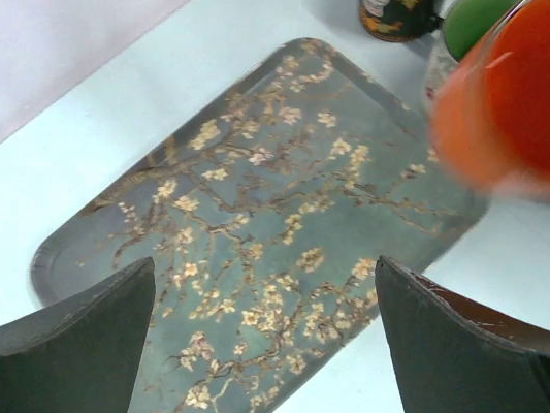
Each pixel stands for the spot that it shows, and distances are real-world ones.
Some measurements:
What is the distance between the spot at pixel (419, 87) and the spot at pixel (398, 273), measured point to point?
Answer: The straight-line distance between the spot at pixel (419, 87) and the spot at pixel (398, 273) is 40.5 centimetres.
I want to know how far the spot at pixel (398, 273) is from the camera.
Answer: The spot at pixel (398, 273) has a depth from the camera of 12.6 centimetres.
How far away from the viewer does the spot at pixel (378, 17) sit?
Answer: The spot at pixel (378, 17) sits 47.5 centimetres from the camera.
i need the depth for the spot at pixel (419, 87)
Answer: Seen from the camera, the spot at pixel (419, 87) lies at a depth of 47.5 centimetres.
quick q: the spot at pixel (38, 48) farther from cam than the spot at pixel (317, 330)? Reply YES or NO.
Answer: YES
How far is the spot at pixel (426, 246) from where the picture was taken?
Answer: The camera's distance to the spot at pixel (426, 246) comes out to 41.1 centimetres.
What's the z-distance of the spot at pixel (136, 256) from the camera?
Answer: The photo places the spot at pixel (136, 256) at a depth of 45.1 centimetres.
